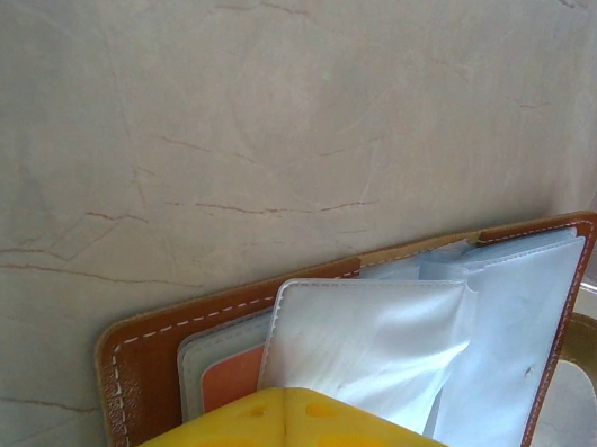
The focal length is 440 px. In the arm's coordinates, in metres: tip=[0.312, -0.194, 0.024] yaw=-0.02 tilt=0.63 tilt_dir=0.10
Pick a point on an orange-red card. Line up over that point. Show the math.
Orange-red card: at (229, 381)
Spot straight below the gripper: (260, 388)
Gap right in the picture: about -0.012 m
Gap up in the picture: about 0.013 m
Picture right, in the arm's axes = (cos(yaw), sin(yaw)) = (cos(-0.02), sin(-0.02)) = (1.000, -0.020)
Picture up, in the arm's axes = (-sin(yaw), cos(yaw)) = (0.020, 1.000)
Move = gap right * picture right + gap up * picture up = -0.012 * (1.000, -0.020) + 0.013 * (0.020, 1.000) = (-0.012, 0.013) m
New position = tip + move = (0.312, -0.194) + (-0.012, 0.013) = (0.300, -0.181) m
Length of the move = sqrt((-0.012)^2 + 0.013^2) = 0.018 m
Lined up before the move (within 0.02 m)? 0.018 < 0.02, so yes
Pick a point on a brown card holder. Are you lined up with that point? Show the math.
Brown card holder: at (152, 361)
Spot straight below the gripper: (260, 388)
Gap right in the picture: about -0.024 m
Gap up in the picture: about 0.021 m
Picture right, in the arm's axes = (cos(yaw), sin(yaw)) = (cos(-0.02), sin(-0.02)) = (1.000, -0.020)
Picture up, in the arm's axes = (-sin(yaw), cos(yaw)) = (0.020, 1.000)
Move = gap right * picture right + gap up * picture up = -0.024 * (1.000, -0.020) + 0.021 * (0.020, 1.000) = (-0.024, 0.021) m
New position = tip + move = (0.312, -0.194) + (-0.024, 0.021) = (0.288, -0.173) m
Length of the move = sqrt((-0.024)^2 + 0.021^2) = 0.032 m
Lined up (within 0.02 m)? 0.032 >= 0.02, so no
